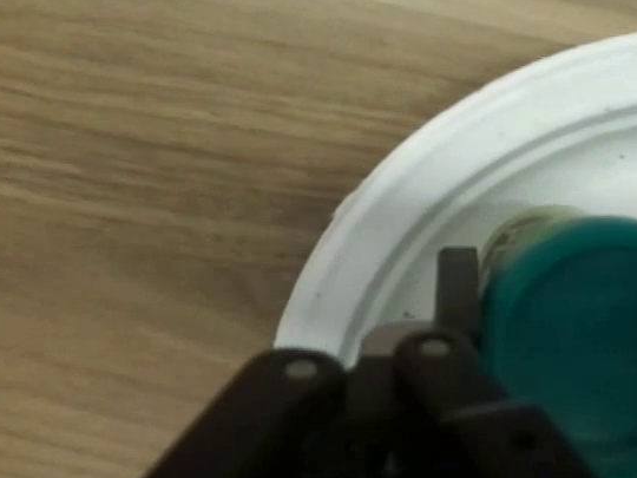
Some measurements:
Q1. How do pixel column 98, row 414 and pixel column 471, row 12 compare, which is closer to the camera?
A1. pixel column 471, row 12

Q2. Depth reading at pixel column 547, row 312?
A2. 0.156 m

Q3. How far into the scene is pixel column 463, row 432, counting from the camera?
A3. 0.098 m

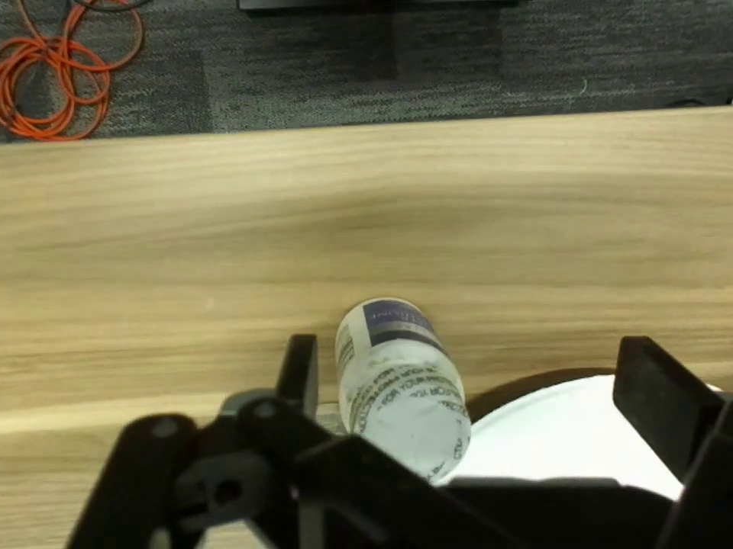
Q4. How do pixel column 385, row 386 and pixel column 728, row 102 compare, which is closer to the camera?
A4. pixel column 385, row 386

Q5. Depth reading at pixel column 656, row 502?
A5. 0.091 m

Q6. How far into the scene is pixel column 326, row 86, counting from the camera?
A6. 1.300 m

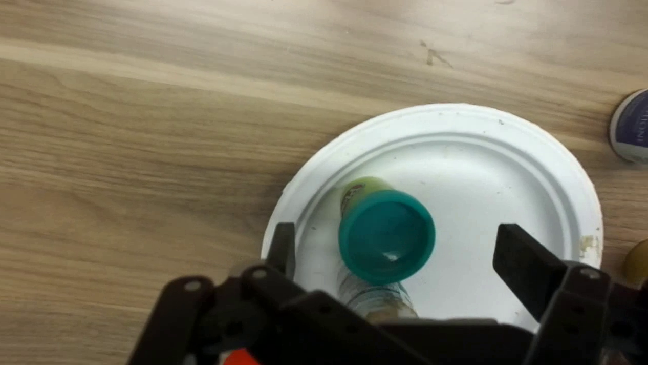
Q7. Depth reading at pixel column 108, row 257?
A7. 0.250 m

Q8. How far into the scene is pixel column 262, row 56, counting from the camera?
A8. 0.221 m

